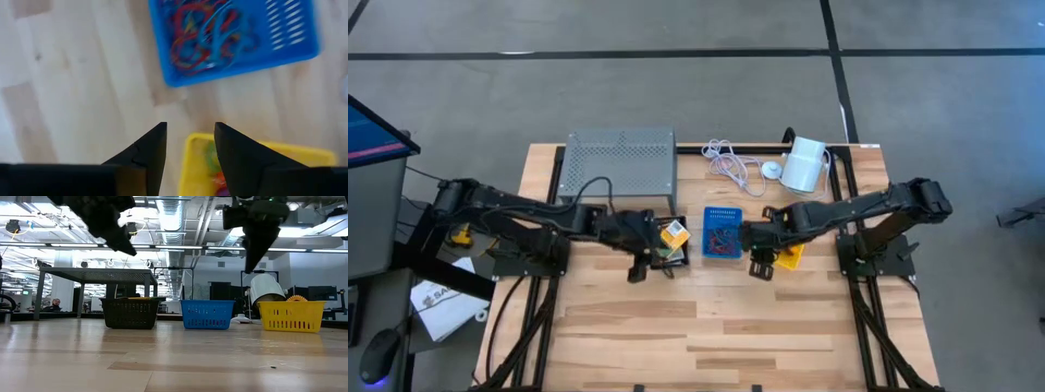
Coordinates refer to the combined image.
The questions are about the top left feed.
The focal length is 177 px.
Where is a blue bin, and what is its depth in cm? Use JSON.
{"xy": [234, 37], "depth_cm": 21.3}
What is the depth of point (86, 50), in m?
0.216
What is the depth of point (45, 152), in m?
0.221
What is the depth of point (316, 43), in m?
0.168
